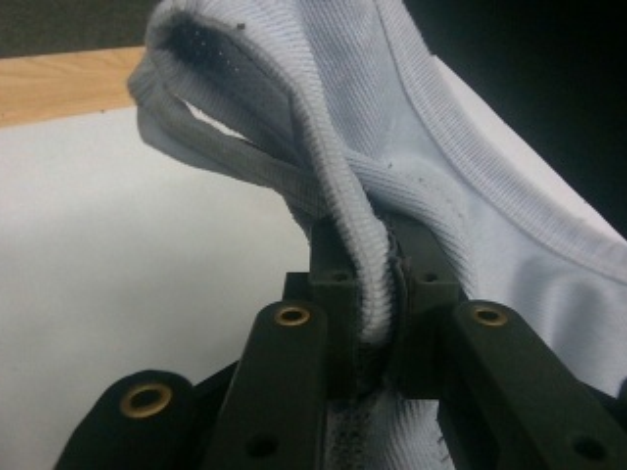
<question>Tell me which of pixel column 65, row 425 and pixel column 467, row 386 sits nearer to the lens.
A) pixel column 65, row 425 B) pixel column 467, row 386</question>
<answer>B</answer>
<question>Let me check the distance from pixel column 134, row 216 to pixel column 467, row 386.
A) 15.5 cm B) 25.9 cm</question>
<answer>B</answer>
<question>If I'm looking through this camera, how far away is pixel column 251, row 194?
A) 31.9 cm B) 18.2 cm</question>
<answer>A</answer>
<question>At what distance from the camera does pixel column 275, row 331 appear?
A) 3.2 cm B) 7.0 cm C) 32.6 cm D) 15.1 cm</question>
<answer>B</answer>
